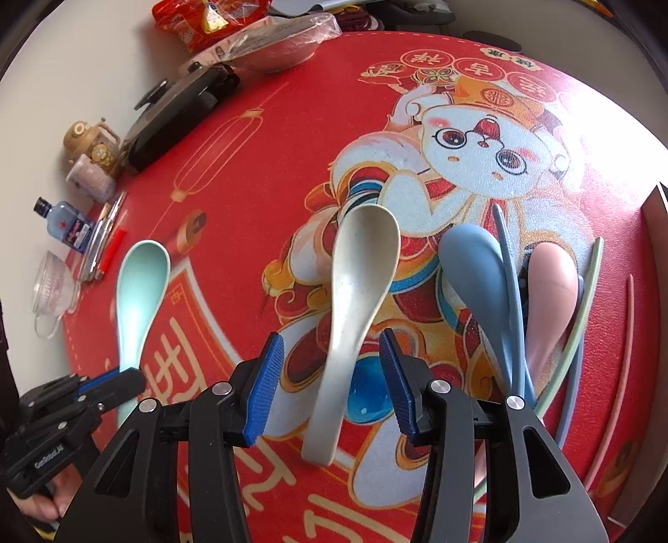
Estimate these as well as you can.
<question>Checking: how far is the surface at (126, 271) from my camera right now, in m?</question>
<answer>0.126 m.</answer>
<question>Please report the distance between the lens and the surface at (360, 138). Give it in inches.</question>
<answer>7.7 in.</answer>
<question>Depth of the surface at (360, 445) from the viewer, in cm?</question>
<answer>11.4 cm.</answer>
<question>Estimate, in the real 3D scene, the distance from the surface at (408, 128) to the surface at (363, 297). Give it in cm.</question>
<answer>15.4 cm.</answer>
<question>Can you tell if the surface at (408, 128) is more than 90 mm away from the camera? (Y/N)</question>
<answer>Y.</answer>
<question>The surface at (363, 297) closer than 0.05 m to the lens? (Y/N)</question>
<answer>N.</answer>
